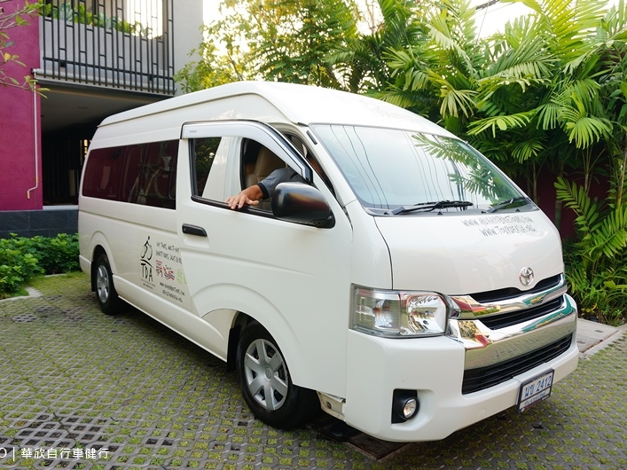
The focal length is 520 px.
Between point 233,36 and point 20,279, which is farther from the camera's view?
point 233,36

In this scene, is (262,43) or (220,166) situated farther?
(262,43)

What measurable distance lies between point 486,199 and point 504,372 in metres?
1.14

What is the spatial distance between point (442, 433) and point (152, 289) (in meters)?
3.09

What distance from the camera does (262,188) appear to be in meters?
3.44

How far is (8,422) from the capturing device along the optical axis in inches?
137

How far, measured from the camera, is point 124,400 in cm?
386

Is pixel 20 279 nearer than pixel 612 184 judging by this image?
No

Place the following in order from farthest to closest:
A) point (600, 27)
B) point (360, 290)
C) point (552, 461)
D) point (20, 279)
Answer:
point (20, 279)
point (600, 27)
point (552, 461)
point (360, 290)

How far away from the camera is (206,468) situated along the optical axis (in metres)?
3.01

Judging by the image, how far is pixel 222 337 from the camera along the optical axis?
12.4 feet

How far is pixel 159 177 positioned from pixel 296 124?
1901 millimetres

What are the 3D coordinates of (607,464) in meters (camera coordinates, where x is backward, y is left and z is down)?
(-3.15, -1.76, 1.37)

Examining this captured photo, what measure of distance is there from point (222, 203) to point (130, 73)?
8038mm

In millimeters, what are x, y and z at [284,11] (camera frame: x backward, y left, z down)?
(-9050, 507, -3872)

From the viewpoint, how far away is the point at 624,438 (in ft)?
11.4

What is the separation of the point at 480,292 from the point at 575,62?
13.6 ft

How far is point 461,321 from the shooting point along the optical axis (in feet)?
8.83

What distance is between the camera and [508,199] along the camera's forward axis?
3.62 metres

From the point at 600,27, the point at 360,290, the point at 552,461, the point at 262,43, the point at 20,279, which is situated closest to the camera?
the point at 360,290

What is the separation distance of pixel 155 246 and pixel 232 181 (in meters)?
1.34

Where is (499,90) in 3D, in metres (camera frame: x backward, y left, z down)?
(-6.18, -2.19, -1.70)

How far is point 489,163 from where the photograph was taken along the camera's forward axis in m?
4.04
